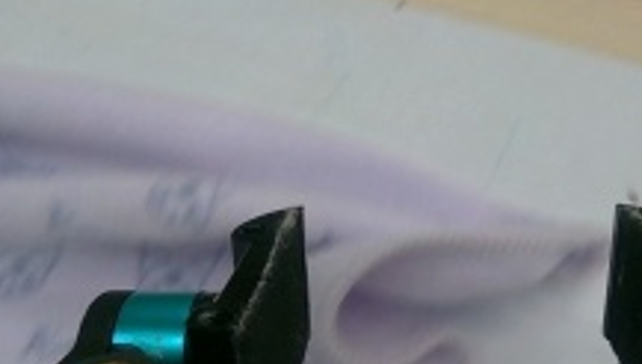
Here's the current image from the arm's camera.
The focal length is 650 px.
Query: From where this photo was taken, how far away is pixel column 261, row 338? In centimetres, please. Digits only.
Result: 7.8
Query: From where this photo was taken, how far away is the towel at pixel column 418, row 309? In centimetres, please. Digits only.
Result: 18.9
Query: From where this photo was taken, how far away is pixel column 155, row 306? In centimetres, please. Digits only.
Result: 8.4
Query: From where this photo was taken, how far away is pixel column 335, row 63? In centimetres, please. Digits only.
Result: 27.0
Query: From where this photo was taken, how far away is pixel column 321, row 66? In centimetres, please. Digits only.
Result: 26.9
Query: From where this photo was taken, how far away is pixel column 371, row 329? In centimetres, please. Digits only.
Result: 18.6
